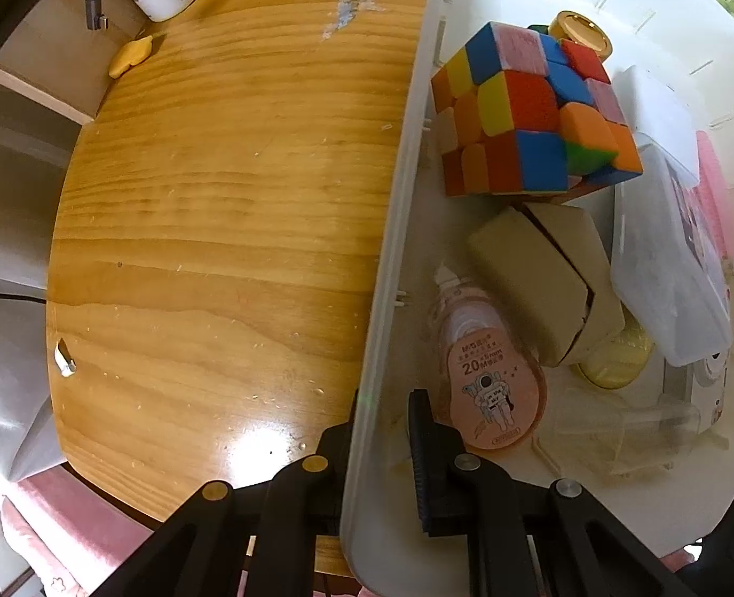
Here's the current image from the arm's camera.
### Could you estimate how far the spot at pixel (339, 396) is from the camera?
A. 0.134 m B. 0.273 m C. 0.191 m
C

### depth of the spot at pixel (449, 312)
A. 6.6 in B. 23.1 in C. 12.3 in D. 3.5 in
A

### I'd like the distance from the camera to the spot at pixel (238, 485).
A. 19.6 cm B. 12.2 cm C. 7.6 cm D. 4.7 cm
A

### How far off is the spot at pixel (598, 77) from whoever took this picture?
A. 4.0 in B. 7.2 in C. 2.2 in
A

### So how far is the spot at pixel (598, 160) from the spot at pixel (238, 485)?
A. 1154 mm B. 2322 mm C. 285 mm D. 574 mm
C

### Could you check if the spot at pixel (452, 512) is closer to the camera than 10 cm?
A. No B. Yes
B

